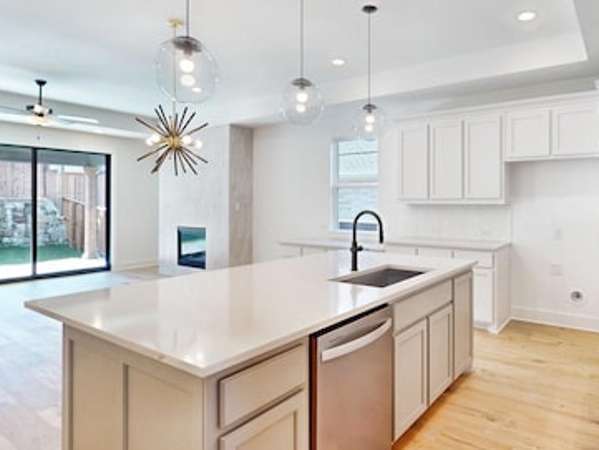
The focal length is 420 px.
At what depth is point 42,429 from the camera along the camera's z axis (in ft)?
9.59

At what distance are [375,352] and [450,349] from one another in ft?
3.48

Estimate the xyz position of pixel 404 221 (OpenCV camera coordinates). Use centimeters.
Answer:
(138, -5, 529)

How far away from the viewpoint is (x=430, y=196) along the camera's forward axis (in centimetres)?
465

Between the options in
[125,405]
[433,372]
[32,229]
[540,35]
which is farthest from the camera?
[32,229]

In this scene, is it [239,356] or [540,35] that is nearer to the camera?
[239,356]

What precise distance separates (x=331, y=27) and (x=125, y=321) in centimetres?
290

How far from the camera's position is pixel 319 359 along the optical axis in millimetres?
1703

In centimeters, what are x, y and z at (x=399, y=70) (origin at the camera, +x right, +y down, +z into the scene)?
(114, -175, 456)

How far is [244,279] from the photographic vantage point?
2571 mm

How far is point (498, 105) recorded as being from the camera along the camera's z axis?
4045 millimetres

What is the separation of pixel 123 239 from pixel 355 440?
7736 millimetres

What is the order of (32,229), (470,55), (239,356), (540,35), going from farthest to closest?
(32,229)
(470,55)
(540,35)
(239,356)

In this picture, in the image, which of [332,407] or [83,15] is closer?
[332,407]

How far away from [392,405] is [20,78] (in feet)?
19.3

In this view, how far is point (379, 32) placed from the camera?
11.8 ft

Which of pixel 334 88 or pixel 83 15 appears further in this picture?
pixel 334 88

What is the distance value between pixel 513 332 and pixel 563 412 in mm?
1565

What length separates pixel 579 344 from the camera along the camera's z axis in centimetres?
354

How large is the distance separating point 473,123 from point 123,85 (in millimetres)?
4497

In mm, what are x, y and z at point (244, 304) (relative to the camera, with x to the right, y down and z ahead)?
(-219, 348, 1980)

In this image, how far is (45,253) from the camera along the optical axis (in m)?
8.12

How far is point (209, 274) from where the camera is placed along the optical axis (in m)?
2.74
